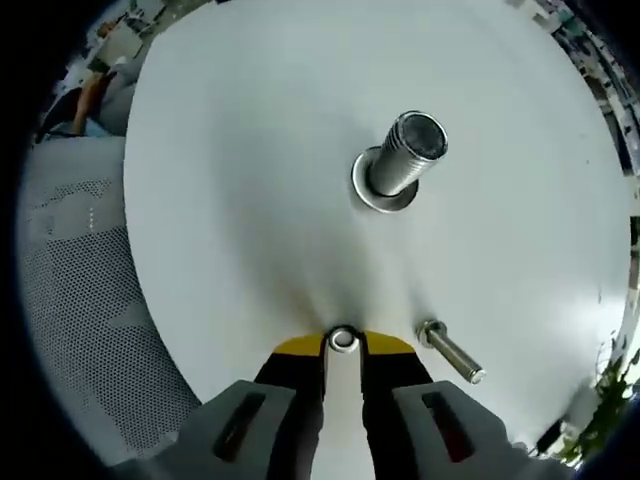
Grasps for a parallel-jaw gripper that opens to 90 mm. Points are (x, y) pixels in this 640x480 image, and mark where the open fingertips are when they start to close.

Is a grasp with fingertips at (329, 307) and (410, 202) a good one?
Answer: No

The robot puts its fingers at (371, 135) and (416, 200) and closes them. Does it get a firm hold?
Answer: Yes

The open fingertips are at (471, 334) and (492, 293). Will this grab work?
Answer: No

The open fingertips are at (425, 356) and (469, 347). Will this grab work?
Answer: Yes

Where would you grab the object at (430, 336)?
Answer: [[430, 349], [466, 351]]

